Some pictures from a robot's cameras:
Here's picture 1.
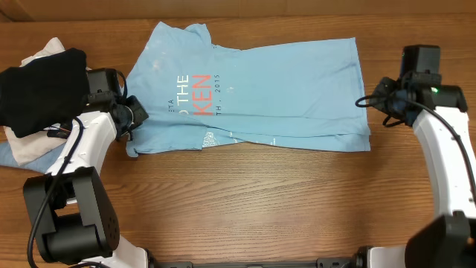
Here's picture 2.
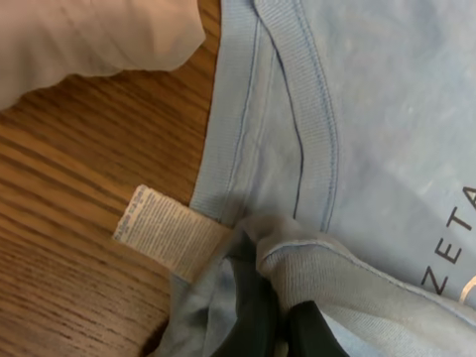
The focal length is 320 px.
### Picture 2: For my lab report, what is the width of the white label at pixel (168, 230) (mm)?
About 27 mm.

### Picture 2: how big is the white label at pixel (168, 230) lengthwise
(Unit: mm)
About 42 mm.

